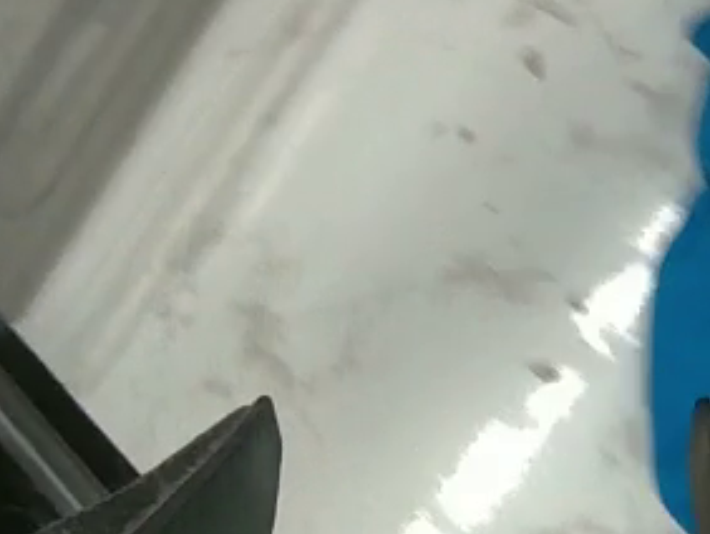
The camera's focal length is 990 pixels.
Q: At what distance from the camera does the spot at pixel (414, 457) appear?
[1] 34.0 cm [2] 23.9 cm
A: [1]
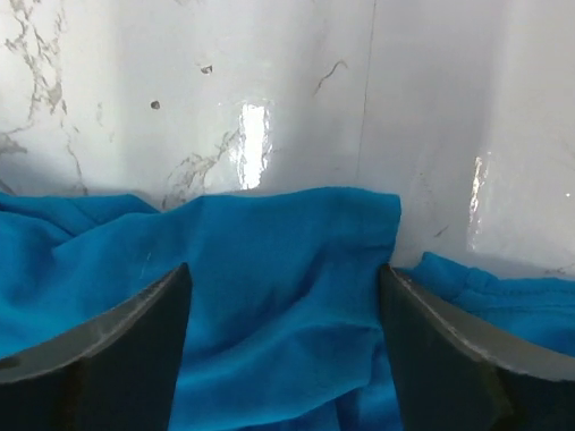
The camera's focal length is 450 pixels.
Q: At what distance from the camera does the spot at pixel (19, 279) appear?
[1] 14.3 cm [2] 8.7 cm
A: [1]
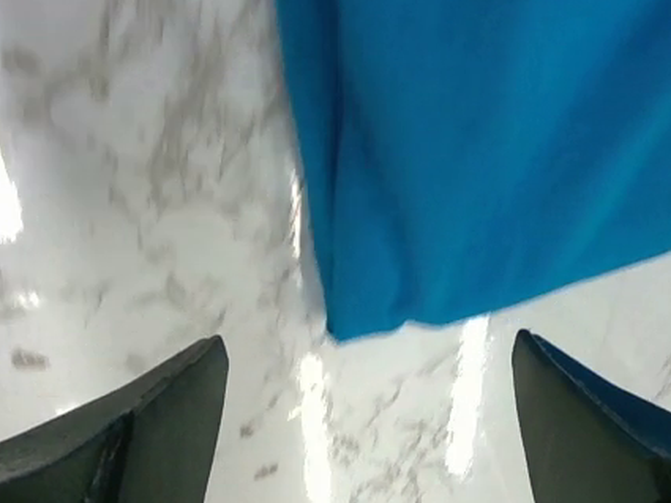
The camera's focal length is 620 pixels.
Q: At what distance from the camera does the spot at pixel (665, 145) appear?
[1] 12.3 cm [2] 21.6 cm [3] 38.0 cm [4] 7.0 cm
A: [2]
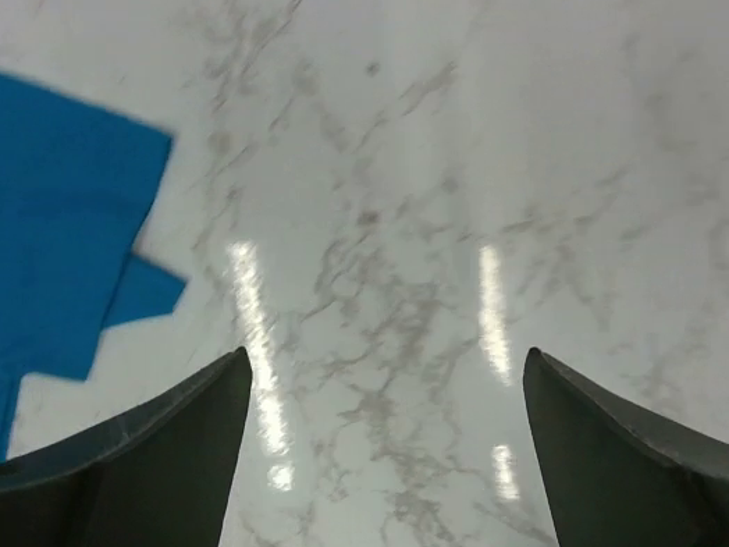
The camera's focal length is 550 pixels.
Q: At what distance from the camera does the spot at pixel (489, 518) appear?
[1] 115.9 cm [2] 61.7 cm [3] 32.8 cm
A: [3]
